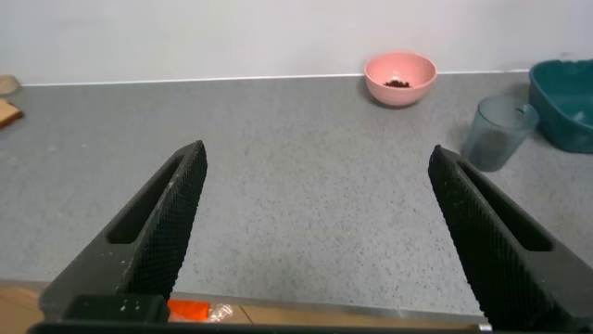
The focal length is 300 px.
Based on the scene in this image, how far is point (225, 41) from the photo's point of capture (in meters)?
0.734

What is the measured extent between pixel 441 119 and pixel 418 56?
156mm

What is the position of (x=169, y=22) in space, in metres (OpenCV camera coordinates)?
(-0.293, -0.345, 0.717)

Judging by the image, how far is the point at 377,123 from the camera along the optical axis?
2.077ft

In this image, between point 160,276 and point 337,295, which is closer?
point 160,276

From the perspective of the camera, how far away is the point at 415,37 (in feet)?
2.222

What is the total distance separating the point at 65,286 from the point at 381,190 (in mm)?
499

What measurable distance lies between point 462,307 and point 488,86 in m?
0.520

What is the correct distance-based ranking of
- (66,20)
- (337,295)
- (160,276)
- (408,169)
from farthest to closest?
1. (66,20)
2. (408,169)
3. (337,295)
4. (160,276)

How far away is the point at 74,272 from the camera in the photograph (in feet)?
0.220

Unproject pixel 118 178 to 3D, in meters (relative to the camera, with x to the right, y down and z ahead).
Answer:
(-0.347, 0.025, 0.597)

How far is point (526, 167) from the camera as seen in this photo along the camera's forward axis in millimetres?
519

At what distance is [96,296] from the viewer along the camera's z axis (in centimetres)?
6.1

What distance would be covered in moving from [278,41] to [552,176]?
61.0 cm

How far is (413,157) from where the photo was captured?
560 mm

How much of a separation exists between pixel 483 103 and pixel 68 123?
0.908 metres

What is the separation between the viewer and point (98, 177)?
1.985 ft

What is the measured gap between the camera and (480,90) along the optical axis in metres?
0.670

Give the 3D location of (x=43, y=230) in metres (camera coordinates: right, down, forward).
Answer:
(-0.442, 0.115, 0.528)

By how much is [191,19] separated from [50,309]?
771 mm

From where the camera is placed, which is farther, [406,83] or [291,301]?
[406,83]

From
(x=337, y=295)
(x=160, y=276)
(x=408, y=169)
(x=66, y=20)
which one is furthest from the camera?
(x=66, y=20)
